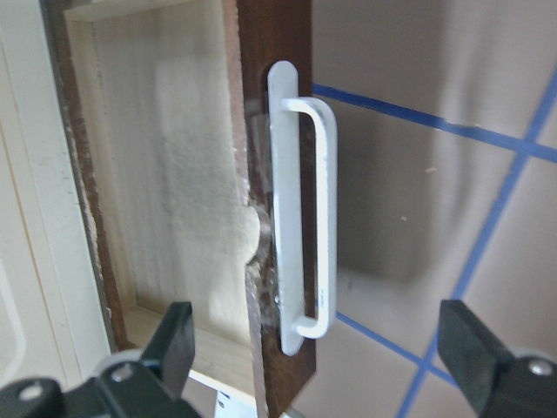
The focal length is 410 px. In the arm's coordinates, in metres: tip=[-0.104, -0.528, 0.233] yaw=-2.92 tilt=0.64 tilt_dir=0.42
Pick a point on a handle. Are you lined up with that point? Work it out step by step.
Handle: pixel (325, 210)
Going straight down, the gripper lands at: (469, 181)
Offset right in the picture ≈ -0.044 m
Offset up in the picture ≈ 0.010 m (as if seen from straight overhead; perspective puts the point's pixel below the landing spot)
Picture right, in the arm's axes = (cos(yaw), sin(yaw)) = (cos(-2.92), sin(-2.92)) = (-0.976, -0.220)
Picture up, in the arm's axes = (-sin(yaw), cos(yaw)) = (0.220, -0.976)
Move = offset right × picture right + offset up × picture up = -0.044 × (-0.976, -0.220) + 0.010 × (0.220, -0.976) = (0.045, 0.000) m
Goal = tip + move = (-0.104, -0.528) + (0.045, 0.000) = (-0.059, -0.528) m
Length of the move = √(0.045² + 0.000²) = 0.045 m
Lined up (within 0.02 m)? 0.045 ≥ 0.02, so no
